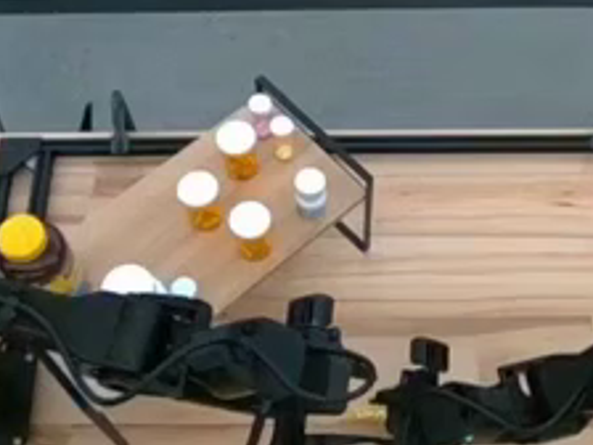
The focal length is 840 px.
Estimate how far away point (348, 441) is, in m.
0.786
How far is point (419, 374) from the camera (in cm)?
95.2
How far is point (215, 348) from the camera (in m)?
0.633
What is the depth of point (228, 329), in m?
0.634
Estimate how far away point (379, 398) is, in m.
1.000
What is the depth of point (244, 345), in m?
0.639
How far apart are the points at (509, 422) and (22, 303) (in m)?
0.468
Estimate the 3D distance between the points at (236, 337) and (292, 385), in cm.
9.8
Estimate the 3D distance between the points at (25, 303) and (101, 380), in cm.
8.4
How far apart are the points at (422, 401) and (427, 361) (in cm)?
6.6
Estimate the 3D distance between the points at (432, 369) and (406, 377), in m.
0.032
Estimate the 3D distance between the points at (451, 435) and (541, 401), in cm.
10.1
